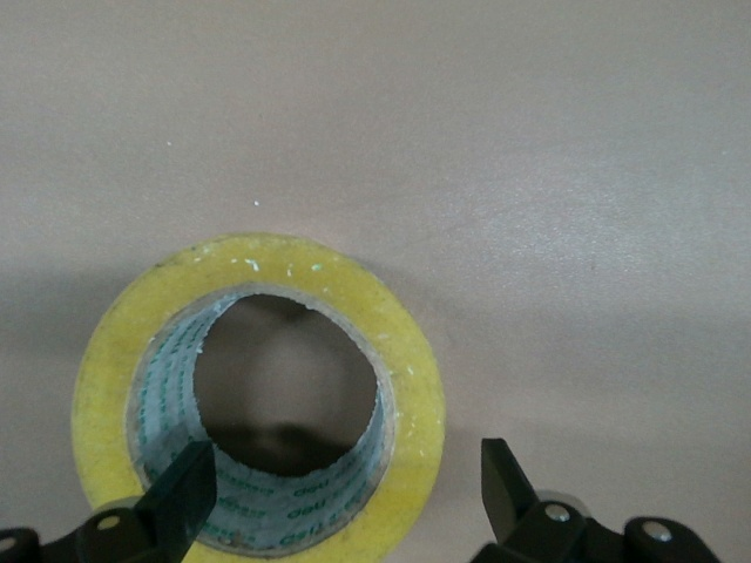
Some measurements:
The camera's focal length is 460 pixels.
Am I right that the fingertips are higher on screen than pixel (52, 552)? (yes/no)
Yes
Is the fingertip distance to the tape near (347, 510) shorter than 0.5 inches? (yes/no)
No
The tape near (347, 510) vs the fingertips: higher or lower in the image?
Lower
